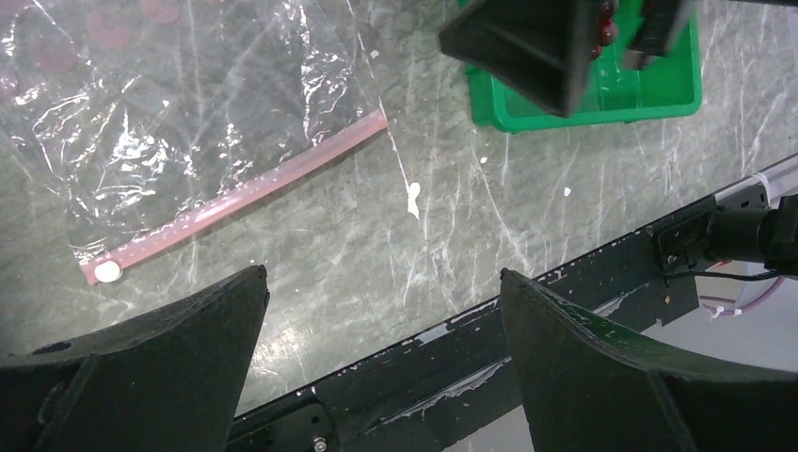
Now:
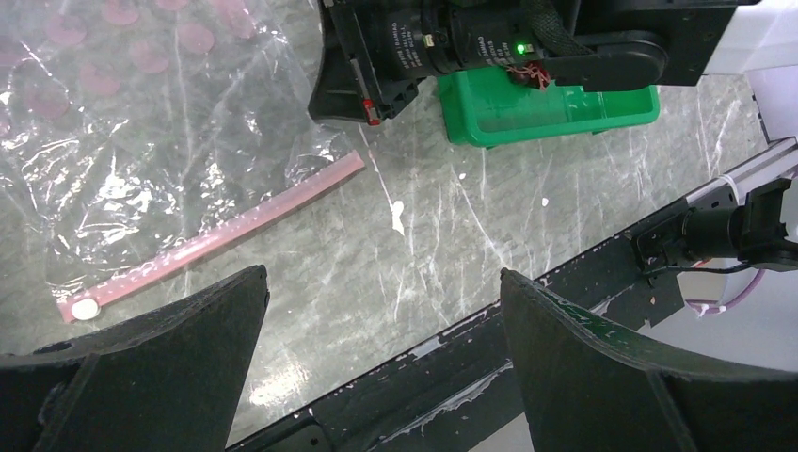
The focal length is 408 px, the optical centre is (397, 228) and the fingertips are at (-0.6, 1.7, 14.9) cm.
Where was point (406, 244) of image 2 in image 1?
[421, 228]
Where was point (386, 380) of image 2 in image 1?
[390, 364]
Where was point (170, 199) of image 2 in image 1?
[187, 159]
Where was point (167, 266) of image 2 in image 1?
[186, 230]
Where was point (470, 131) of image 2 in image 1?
[496, 113]
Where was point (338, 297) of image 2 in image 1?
[347, 278]
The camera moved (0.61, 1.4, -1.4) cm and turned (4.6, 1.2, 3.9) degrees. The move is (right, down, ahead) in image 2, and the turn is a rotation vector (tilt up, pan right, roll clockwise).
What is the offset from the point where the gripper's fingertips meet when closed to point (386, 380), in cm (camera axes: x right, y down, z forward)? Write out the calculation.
Match in image 1: (390, 364)
Lens distortion: small
Corrected for the turn = (390, 364) rotated by (-4.6, -1.2, -3.9) degrees = (392, 402)
Parallax in y = 402 - 380 = 22 px
Pixels from centre = 402 - 228 = 174 px
Depth = (focal length · move down - pixels from centre · move ahead) / parallax = (408 · 1.4 - 174 · (-1.4)) / 22 = (571.2 - (-243.6)) / 22 = 814.8 / 22 = 37.0 cm
Right of the camera ≈ -1.1 cm
Down from the camera ≈ 13.9 cm
From the fingertips = (right, down, depth) - fingertips = (-1.1, 13.9, 37.0) - (-0.6, 1.7, 14.9) = (-0.5, 12.2, 22.1) cm
Is that point where the fingertips would close? no
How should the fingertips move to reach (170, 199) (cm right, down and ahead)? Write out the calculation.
Match in image 1: (187, 159)
Lens distortion: small
Corrected for the turn = (187, 159) rotated by (-4.6, -1.2, -3.9) degrees = (175, 206)
Parallax in y = 206 - 199 = 7 px, too small to triangulate
Depth by eye ≈ 32.7 cm
Right of the camera ≈ -18.4 cm
Down from the camera ≈ -2.4 cm
From the fingertips = (right, down, depth) - fingertips = (-18.4, -2.4, 32.7) - (-0.6, 1.7, 14.9) = (-17.8, -4.1, 17.8) cm
Is that point where the fingertips would close? no
